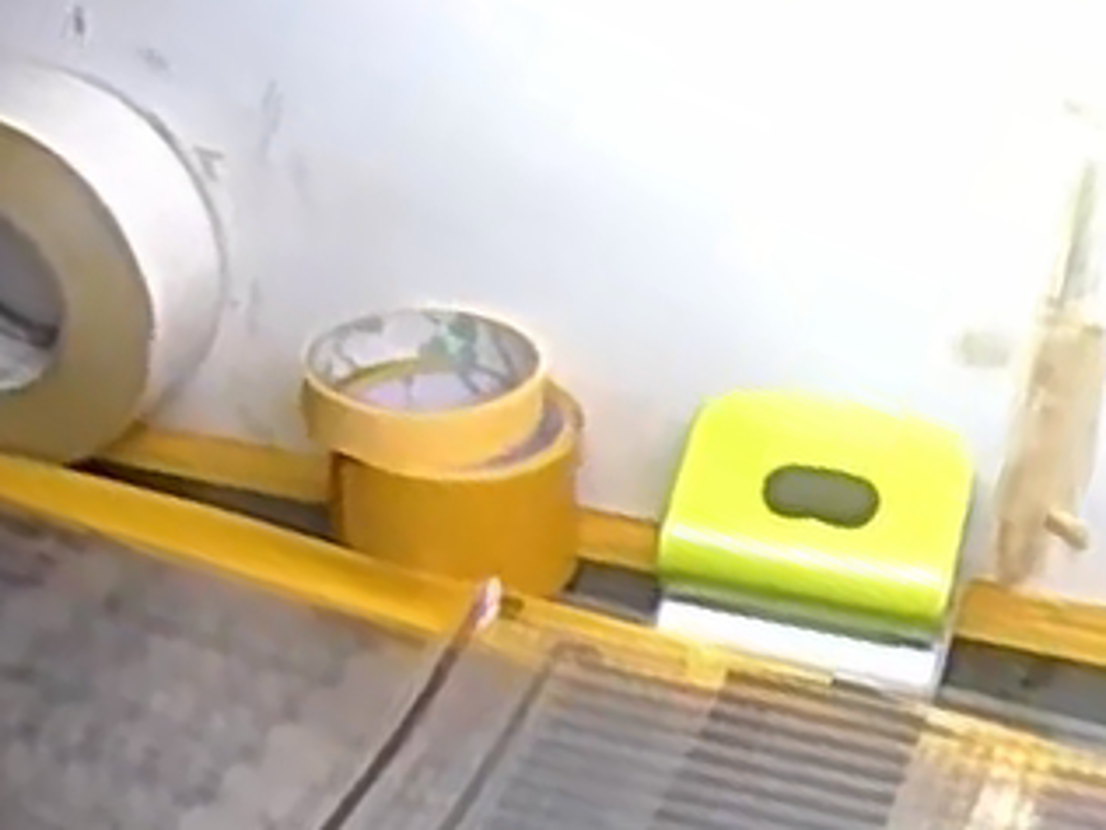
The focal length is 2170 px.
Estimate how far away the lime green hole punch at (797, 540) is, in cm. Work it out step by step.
Edges: (666, 497), (959, 565)
True size ~ 10.2 cm
Size in the image = sqrt((959 - 666)**2 + (565 - 497)**2) = 301 px
Depth = focal length * true size / size in the image = 2170 * 10.2 / 301 = 73.5 cm
